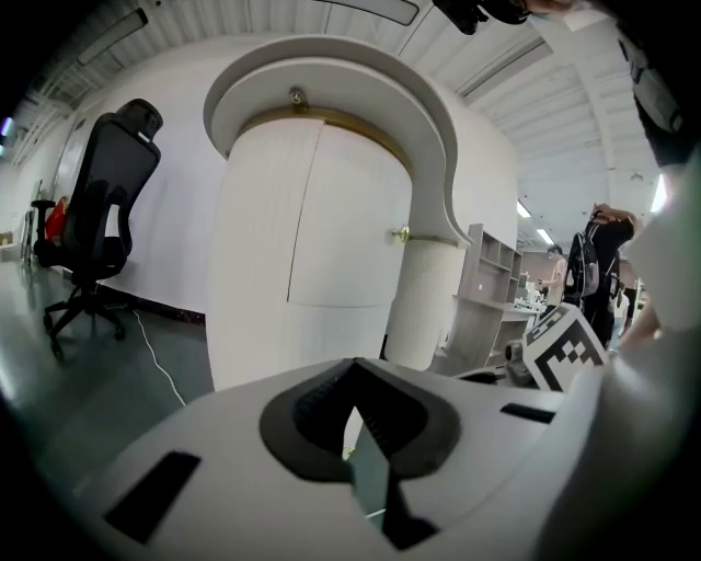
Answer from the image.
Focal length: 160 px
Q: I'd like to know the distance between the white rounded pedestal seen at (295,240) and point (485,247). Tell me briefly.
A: About 155.5 cm, straight-line.
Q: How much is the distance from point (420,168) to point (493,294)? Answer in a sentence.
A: I'd say 159.6 cm.
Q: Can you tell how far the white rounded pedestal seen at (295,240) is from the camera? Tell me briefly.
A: Close to 16.5 cm.
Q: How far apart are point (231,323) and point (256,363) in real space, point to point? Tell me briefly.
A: Looks like 5.8 cm.
